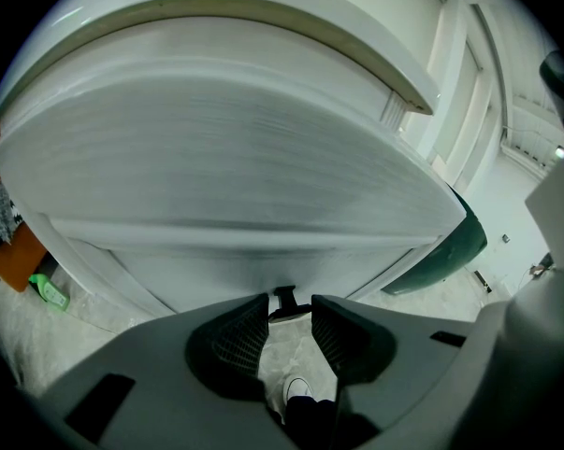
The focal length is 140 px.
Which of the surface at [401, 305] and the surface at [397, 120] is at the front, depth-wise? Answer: surface at [397, 120]
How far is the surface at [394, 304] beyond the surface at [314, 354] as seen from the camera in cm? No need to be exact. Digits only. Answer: 26
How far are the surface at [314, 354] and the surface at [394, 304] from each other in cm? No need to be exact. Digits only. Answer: 66
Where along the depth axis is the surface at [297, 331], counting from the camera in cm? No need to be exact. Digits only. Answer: 49
